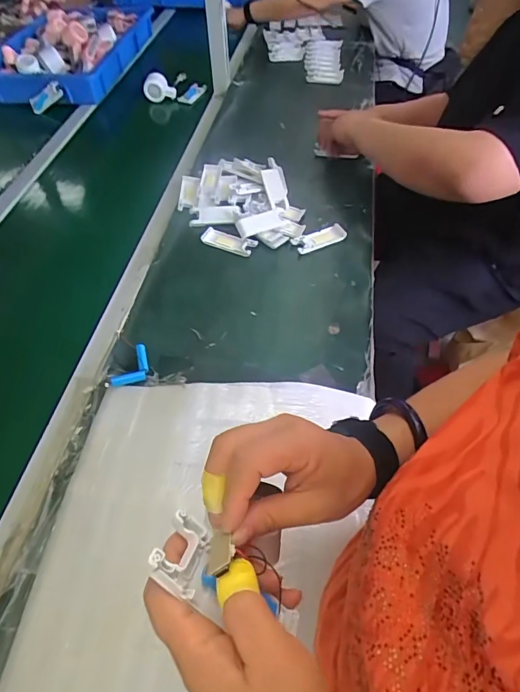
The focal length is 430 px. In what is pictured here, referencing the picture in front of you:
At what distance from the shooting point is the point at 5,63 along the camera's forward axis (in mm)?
1134

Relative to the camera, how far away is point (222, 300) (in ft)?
2.46

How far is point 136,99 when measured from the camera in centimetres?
115.7

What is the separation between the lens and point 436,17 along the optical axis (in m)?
1.56

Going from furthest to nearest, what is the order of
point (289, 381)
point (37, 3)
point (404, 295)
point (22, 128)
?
point (37, 3)
point (22, 128)
point (404, 295)
point (289, 381)

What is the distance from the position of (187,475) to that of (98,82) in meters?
1.10

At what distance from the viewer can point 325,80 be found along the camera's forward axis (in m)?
1.25

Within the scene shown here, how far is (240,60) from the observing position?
1219 mm

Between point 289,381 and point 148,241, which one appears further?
point 148,241

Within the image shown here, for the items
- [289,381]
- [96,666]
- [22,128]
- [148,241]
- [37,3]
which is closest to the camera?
[96,666]

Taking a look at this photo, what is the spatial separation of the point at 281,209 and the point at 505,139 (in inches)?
15.56

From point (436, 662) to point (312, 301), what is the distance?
1.935 feet

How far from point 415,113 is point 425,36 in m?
0.64

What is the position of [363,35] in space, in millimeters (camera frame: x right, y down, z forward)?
(336, -1006, 1403)

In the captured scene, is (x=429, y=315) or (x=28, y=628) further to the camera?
(x=429, y=315)

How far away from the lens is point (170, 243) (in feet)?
2.69

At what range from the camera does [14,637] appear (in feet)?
1.48

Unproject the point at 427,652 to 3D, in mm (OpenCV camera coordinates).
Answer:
(82, 151, 209)

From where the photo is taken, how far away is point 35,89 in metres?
1.14

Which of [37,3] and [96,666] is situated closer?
[96,666]

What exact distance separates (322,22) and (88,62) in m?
0.77

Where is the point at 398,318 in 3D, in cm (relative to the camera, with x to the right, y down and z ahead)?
(30.7, -6.1, 95.0)

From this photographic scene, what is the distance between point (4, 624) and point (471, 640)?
0.48m
